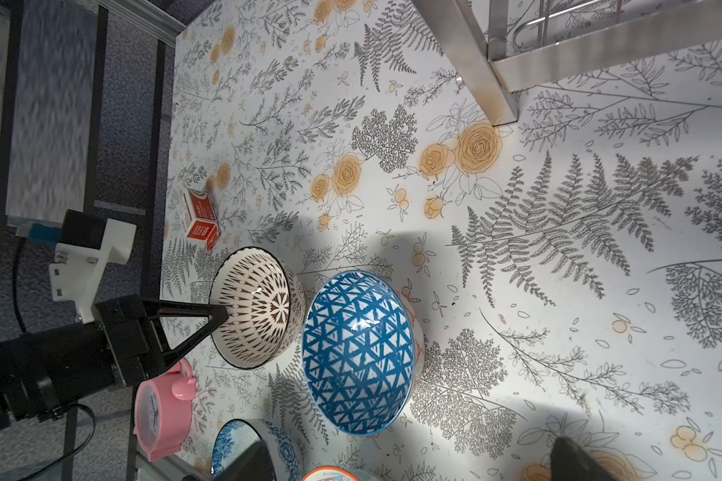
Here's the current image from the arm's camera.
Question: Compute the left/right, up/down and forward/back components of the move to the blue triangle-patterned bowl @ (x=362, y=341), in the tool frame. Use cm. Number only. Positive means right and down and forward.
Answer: (-4.5, 9.3, 17.6)

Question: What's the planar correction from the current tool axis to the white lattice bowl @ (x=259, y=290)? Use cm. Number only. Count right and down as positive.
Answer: (-17.4, 8.5)

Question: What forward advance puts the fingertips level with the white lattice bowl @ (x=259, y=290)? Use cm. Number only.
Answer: 25.3

